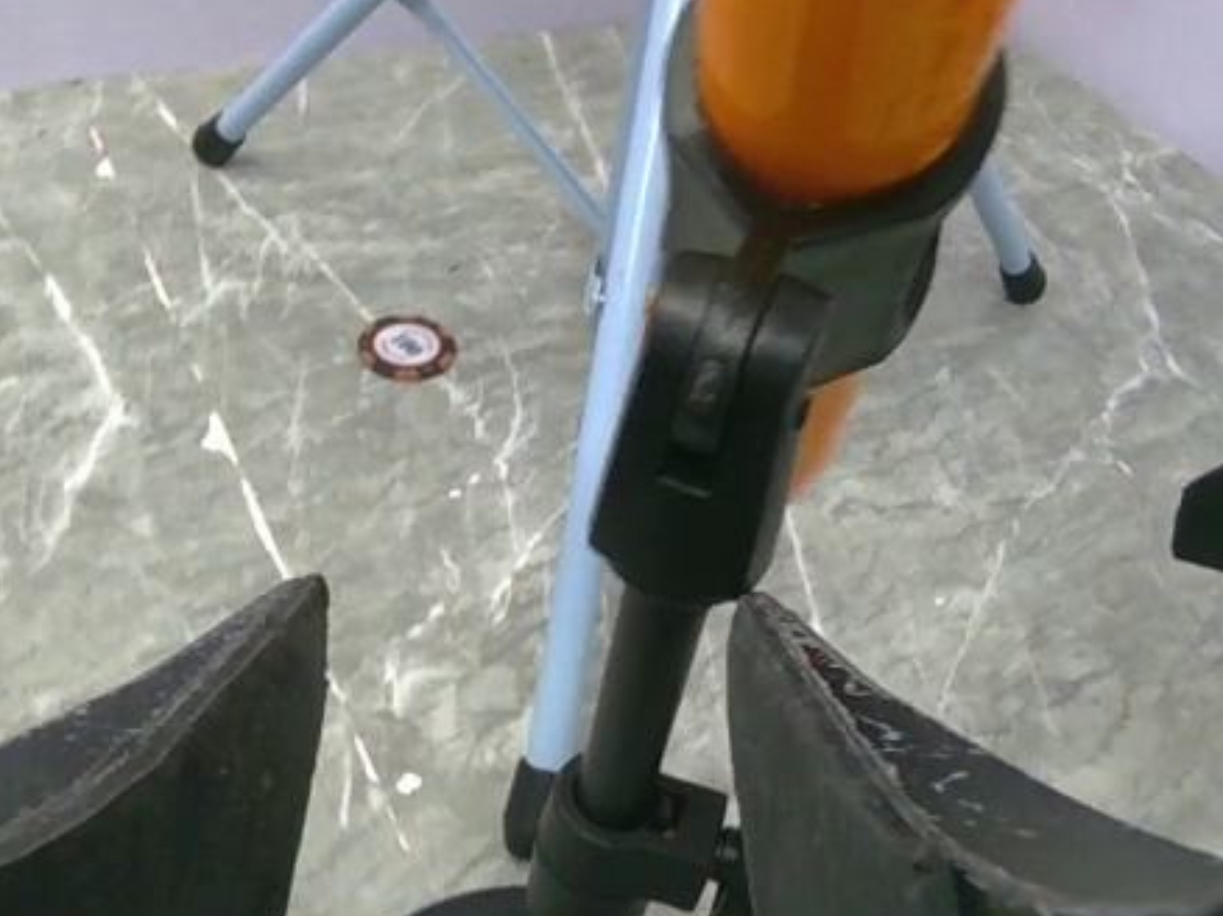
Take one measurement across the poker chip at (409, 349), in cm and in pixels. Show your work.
Physical size: about 4.0 cm
Opposite edges: (358, 349), (456, 349)
Size in the image = 456 - 358 = 98 px
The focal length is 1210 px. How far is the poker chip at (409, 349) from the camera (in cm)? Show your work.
Depth = focal length * physical size / size in the image = 1210 * 4.0 / 98 = 49.4 cm
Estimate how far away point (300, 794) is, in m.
0.134
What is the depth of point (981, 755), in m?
0.094
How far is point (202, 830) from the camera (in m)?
0.098
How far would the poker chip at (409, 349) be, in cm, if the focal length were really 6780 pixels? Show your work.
Depth = focal length * physical size / size in the image = 6780 * 4.0 / 98 = 276.7 cm
